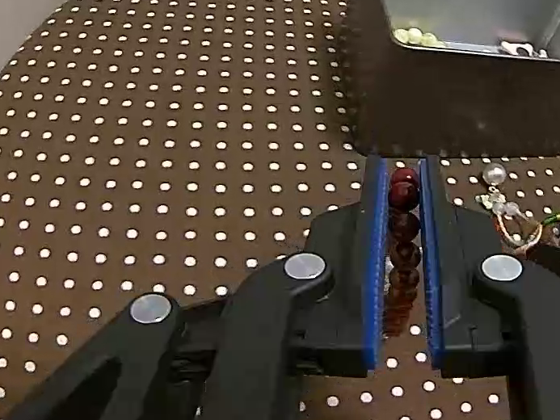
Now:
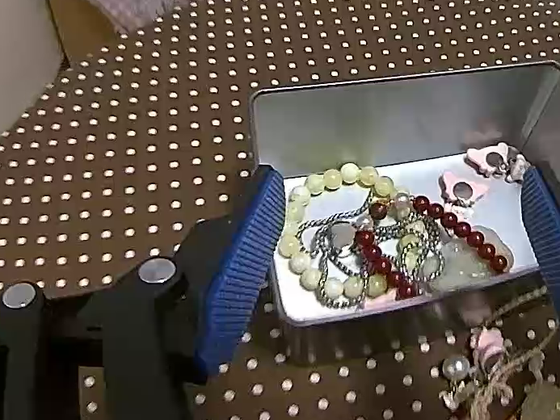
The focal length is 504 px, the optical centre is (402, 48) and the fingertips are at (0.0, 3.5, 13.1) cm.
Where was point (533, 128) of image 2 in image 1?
[554, 34]
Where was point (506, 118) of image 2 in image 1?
[529, 23]
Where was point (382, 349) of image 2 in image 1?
[434, 151]
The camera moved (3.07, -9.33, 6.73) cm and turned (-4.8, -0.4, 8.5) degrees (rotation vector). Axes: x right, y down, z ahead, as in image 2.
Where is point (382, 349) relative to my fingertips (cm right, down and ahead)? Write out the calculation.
Match in image 1: (434, 151)
Lens distortion: too large to triangulate
Estimated depth ≈ 17.1 cm
Right of the camera ≈ -0.8 cm
Down from the camera ≈ 11.8 cm
From the fingertips = (right, down, depth) - fingertips = (-0.8, 11.8, 17.1) - (0.0, 3.5, 13.1) = (-0.8, 8.3, 4.0) cm
Is that point where the fingertips would close? no
